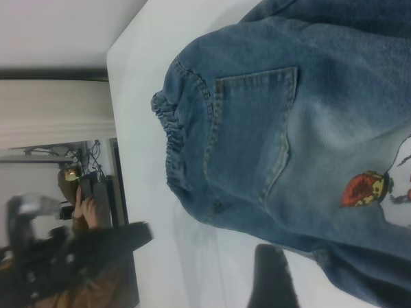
Which one's nearer, the surface at <104, 146> or the surface at <123, 169>?
Answer:
The surface at <104, 146> and the surface at <123, 169> differ in depth, and the closer of them is the surface at <123, 169>.
Depth-wise, which is further back, the surface at <95, 43> or the person at <96, 294>?
Answer:
Between the person at <96, 294> and the surface at <95, 43>, the one that lies farther from the camera is the person at <96, 294>.
Who is nearer to the camera, the surface at <158, 185> or the surface at <62, 148>?
Answer:
Between the surface at <158, 185> and the surface at <62, 148>, the one more in the foreground is the surface at <158, 185>.
